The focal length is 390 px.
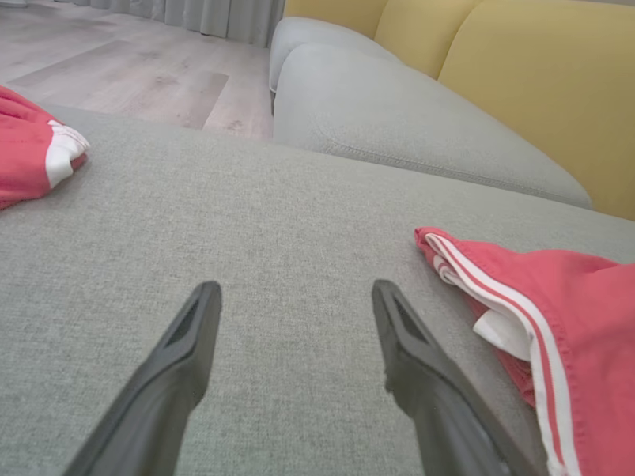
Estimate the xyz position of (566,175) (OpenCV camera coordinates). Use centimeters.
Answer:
(48.4, -12.0, 78.2)

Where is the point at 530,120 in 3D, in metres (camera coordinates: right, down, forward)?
(0.550, -0.303, 1.046)

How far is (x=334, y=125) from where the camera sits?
2.232ft

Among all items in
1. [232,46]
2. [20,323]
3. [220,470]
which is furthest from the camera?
[232,46]

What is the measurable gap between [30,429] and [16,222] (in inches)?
5.13

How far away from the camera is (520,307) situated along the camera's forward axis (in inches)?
7.72

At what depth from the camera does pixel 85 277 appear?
18.7 centimetres

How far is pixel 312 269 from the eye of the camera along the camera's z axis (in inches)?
9.28

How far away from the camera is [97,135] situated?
32.9 cm

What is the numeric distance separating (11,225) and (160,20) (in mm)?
3828

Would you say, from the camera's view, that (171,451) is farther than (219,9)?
No

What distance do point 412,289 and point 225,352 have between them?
0.125 m

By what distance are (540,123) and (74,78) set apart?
1748mm

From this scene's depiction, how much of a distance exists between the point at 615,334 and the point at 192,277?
22.2cm

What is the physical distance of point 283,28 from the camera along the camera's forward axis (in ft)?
7.244

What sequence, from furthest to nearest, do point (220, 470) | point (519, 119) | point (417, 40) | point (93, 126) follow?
point (417, 40) → point (519, 119) → point (93, 126) → point (220, 470)

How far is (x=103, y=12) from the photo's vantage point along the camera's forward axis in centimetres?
315.7

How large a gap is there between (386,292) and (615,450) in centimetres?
14.0

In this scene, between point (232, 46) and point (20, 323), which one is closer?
point (20, 323)

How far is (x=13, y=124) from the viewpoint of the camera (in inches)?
10.45

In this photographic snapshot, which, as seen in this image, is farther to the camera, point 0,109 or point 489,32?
point 489,32

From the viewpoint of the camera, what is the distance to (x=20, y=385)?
0.451ft

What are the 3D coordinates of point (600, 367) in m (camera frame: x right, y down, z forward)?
(0.134, 0.061, 0.184)
